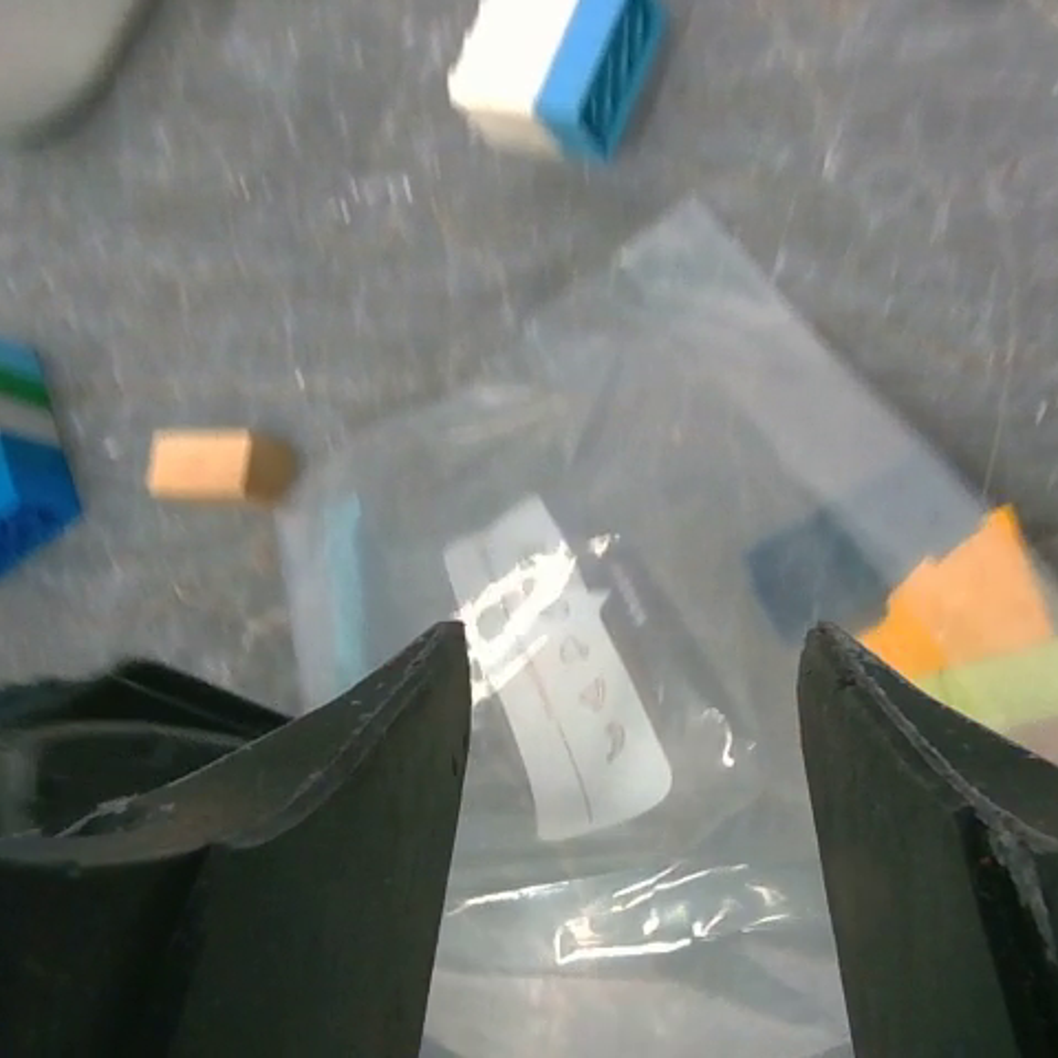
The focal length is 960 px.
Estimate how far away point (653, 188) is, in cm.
35.5
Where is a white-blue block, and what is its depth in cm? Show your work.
Pixel: (554, 67)
Edge pixels: (450, 80), (646, 80)
Apparent span = 646 - 450 = 196 px
True span: about 7.4 cm
Distance from the camera = focal length * true span / apparent span = 960 * 7.4 / 196 = 36.2 cm
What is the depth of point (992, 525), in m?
0.266
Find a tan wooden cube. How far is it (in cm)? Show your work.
Pixel: (210, 463)
Edge pixels: (151, 461), (294, 471)
Apparent span = sqrt((294 - 151)^2 + (471 - 461)^2) = 143 px
True span: about 5.7 cm
Distance from the camera = focal length * true span / apparent span = 960 * 5.7 / 143 = 38.3 cm
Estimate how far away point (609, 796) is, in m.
0.319
